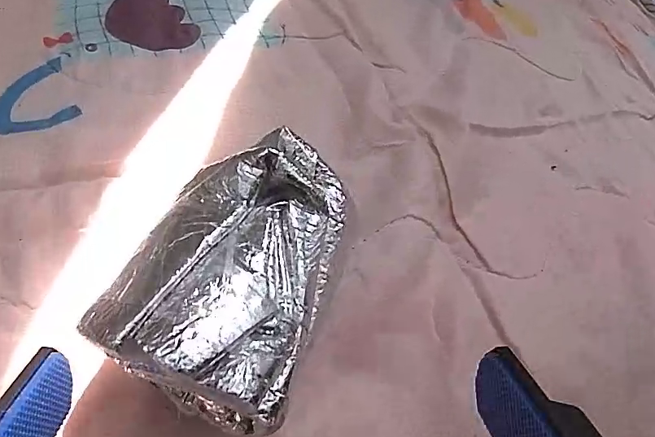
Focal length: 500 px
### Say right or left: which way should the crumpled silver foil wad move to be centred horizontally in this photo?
right

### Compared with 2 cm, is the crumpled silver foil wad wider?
yep

